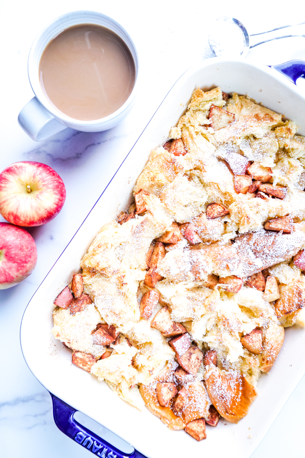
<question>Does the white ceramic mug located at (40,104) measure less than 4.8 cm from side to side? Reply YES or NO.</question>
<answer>NO</answer>
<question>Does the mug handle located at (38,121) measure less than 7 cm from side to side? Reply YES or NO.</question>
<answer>YES</answer>
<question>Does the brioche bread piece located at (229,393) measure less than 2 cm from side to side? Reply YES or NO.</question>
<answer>NO</answer>
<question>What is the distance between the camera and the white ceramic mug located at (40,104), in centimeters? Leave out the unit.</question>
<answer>36.6</answer>
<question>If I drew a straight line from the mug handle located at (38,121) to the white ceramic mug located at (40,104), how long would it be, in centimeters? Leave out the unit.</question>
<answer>1.6</answer>
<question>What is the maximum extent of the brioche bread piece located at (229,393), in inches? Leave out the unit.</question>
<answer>2.4</answer>
